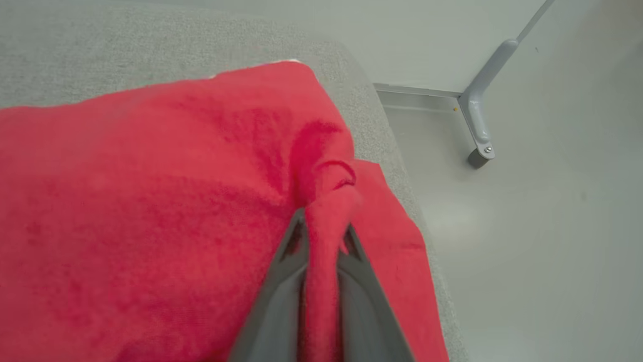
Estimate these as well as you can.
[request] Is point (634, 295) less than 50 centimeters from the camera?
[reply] No
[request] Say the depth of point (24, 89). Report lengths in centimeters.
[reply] About 19.2 centimeters
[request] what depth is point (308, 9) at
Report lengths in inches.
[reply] About 23.7 inches
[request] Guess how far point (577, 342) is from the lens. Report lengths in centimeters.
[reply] About 61.0 centimeters
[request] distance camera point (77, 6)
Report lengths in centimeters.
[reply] About 26.0 centimeters
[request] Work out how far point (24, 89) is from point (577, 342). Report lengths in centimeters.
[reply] About 90.9 centimeters
